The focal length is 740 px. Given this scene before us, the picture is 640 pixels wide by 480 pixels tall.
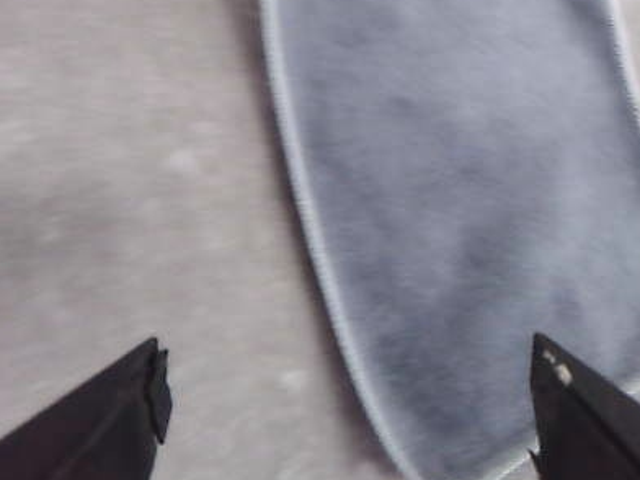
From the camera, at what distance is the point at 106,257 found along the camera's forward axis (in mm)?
249

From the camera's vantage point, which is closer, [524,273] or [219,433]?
[219,433]

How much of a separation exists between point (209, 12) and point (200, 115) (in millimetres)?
47

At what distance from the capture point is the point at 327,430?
0.28 meters

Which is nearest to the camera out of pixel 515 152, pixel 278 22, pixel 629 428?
pixel 629 428

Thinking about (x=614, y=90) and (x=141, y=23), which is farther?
(x=614, y=90)

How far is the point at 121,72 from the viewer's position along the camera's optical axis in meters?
0.27

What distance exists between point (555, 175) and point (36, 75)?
0.25m

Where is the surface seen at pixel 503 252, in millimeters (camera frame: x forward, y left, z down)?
(340, -85, 6)

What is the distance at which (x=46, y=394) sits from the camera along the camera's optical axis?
230 millimetres

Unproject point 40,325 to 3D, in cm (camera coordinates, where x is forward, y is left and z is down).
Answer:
(23.4, 8.5, 2.6)

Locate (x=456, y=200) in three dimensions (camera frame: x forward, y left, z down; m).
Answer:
(0.335, -0.062, -0.018)

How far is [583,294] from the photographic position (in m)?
0.36

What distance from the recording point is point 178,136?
0.27 metres

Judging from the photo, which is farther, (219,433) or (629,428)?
(219,433)

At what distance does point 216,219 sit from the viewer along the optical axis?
0.898 feet

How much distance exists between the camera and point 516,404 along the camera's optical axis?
31.1 centimetres

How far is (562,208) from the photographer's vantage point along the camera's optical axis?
14.80 inches

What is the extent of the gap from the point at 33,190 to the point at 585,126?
0.961ft

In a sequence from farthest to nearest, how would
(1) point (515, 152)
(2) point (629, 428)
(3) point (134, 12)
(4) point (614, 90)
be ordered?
(4) point (614, 90)
(1) point (515, 152)
(3) point (134, 12)
(2) point (629, 428)

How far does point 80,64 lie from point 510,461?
0.708 feet

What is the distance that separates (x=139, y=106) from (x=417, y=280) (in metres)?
0.13

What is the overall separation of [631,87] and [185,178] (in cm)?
29.7
